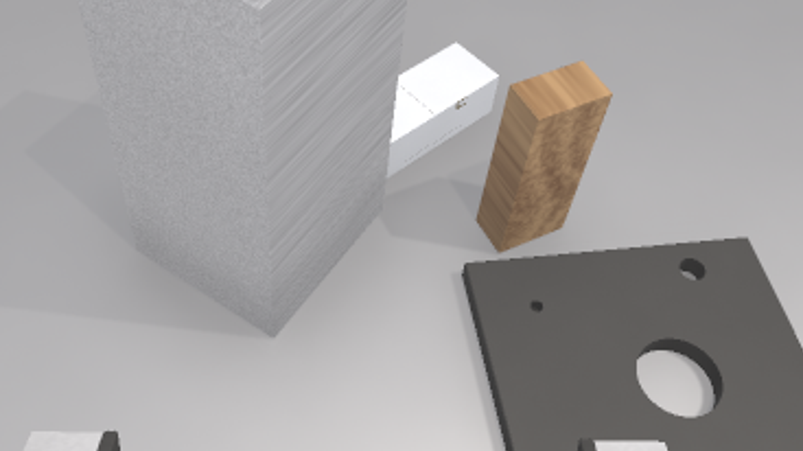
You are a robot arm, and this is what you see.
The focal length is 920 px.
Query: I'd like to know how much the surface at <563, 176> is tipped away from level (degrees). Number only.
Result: 90
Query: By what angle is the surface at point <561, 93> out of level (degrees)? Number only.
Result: 0
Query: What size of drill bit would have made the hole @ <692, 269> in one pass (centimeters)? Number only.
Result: 1
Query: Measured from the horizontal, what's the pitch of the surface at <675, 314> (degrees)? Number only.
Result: 0
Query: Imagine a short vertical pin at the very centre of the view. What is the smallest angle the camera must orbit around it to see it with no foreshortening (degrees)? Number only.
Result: 53
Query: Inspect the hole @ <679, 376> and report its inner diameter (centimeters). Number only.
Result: 3
